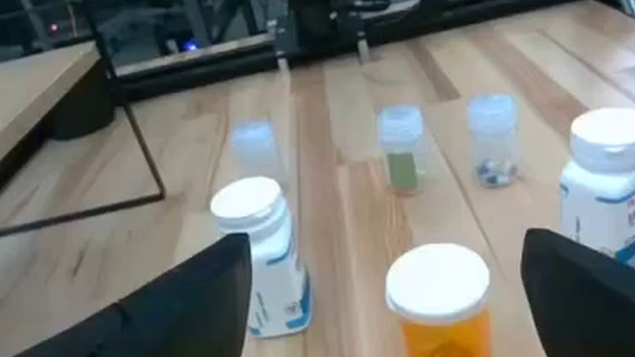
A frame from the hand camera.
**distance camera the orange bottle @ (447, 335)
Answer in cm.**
23.0

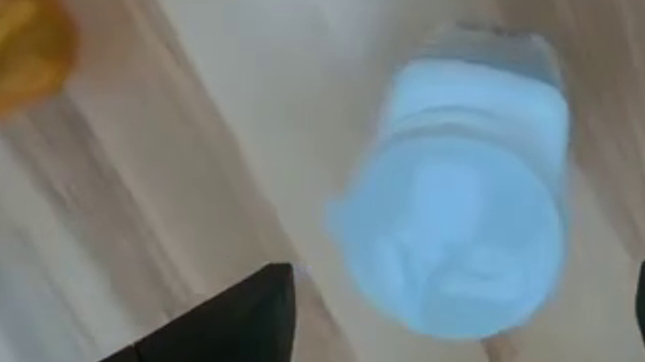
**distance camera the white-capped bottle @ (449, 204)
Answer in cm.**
10.0

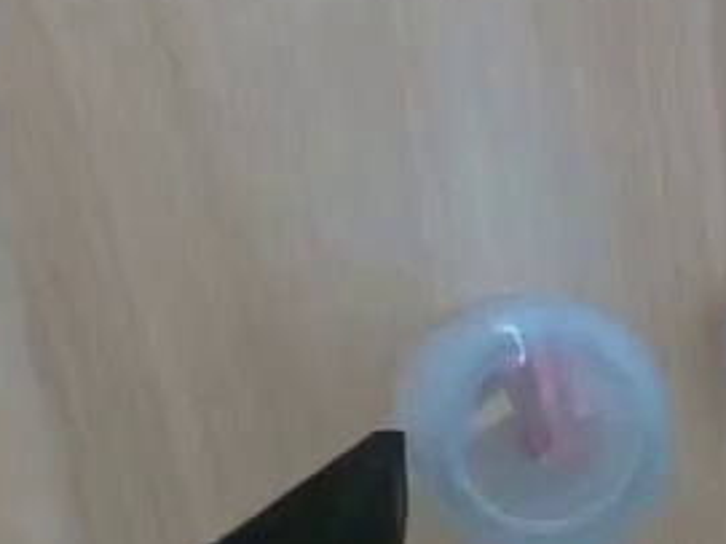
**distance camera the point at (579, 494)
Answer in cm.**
30.3

